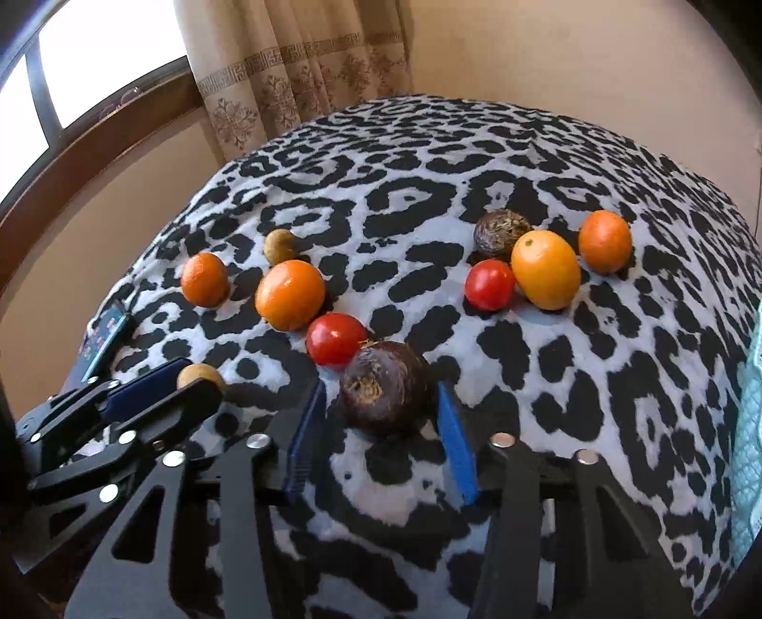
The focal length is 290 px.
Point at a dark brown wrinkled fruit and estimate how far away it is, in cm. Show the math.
Position in the image: (385, 383)
Endpoints: (381, 341), (387, 435)
Apparent span = √((387 − 381)² + (435 − 341)²) = 94 px
Actual span ≈ 4.0 cm
Depth = focal length × actual span ÷ apparent span = 290 × 4.0 ÷ 94 = 12.3 cm
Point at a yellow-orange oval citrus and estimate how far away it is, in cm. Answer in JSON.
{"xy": [543, 263], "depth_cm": 12.4}
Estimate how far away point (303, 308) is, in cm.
15.4
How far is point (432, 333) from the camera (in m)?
0.151
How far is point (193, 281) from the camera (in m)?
0.173
